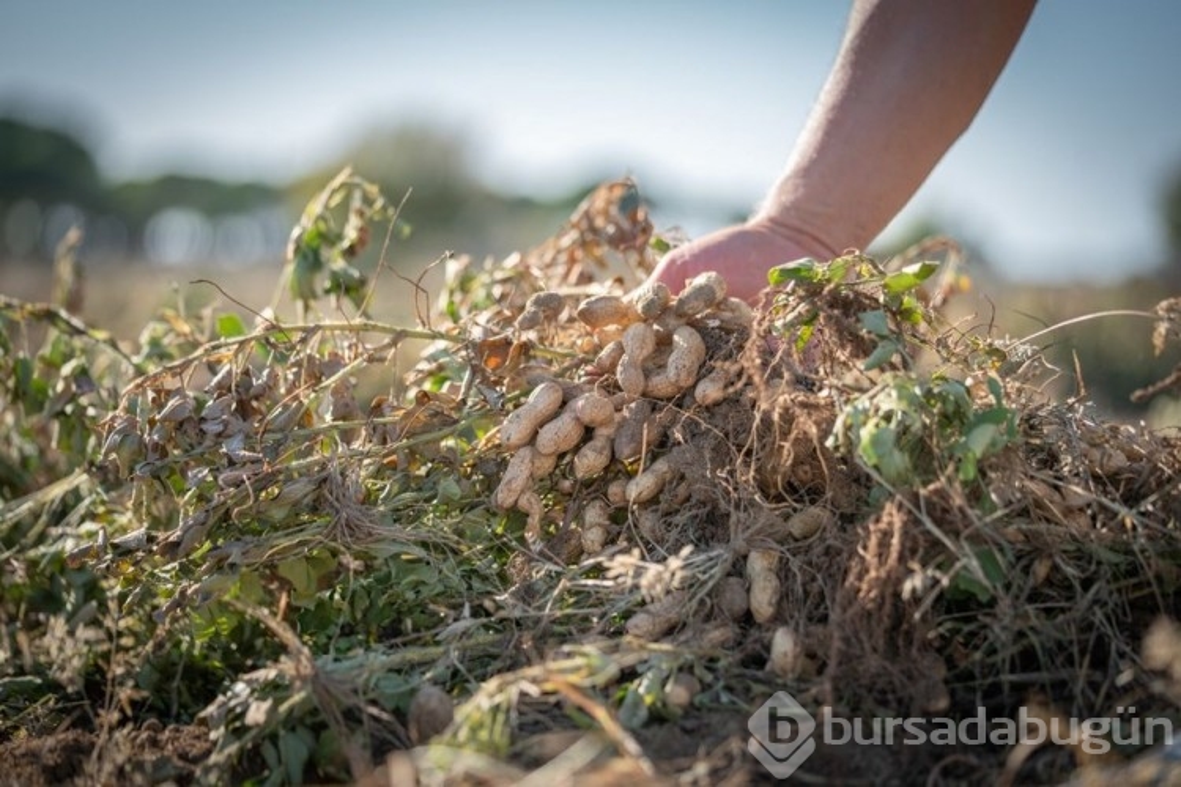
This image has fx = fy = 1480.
1. I want to know how far the peanut at pixel (635, 358) is from the camera. No need to be exact. Tell me briefly.
Approximately 0.75 m.
2. To grasp the cluster of peanuts, what opening width is needed? No need to be exact. Tell me briefly.
Something like 0.11 m.
3. how long the peanut at pixel (635, 358) is? No need to be exact. Tell me briefly.
I'd put the peanut at pixel (635, 358) at 0.04 m.
4. teleop here, will the peanut at pixel (635, 358) fit between the pads at 0.03 m open?
Yes.
